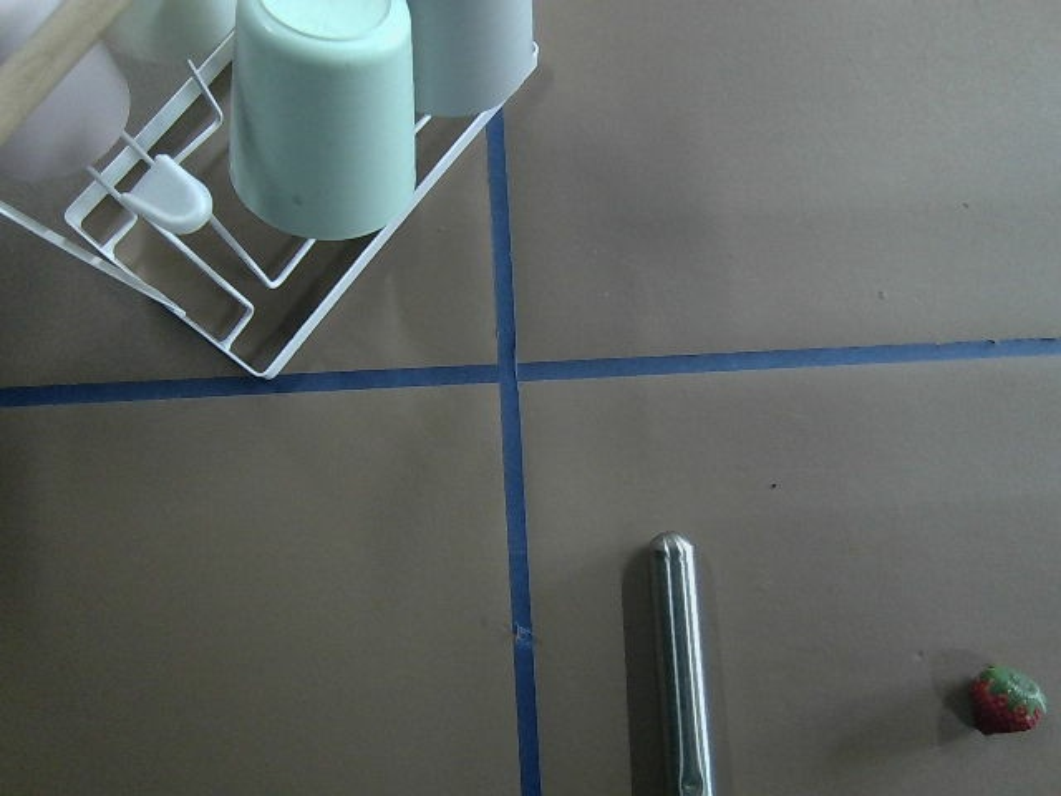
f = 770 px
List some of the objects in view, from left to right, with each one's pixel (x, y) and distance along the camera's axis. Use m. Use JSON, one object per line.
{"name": "wooden stick", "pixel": [27, 78], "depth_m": 0.232}
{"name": "light gray cup", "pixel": [87, 113], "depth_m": 0.306}
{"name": "white wire dish rack", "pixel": [164, 219], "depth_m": 0.243}
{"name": "mint green cup", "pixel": [322, 146], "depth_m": 0.278}
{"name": "light gray cup", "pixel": [469, 55], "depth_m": 0.302}
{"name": "silver metal cylinder", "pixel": [683, 684], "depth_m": 0.376}
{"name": "red strawberry", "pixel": [1005, 700], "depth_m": 0.374}

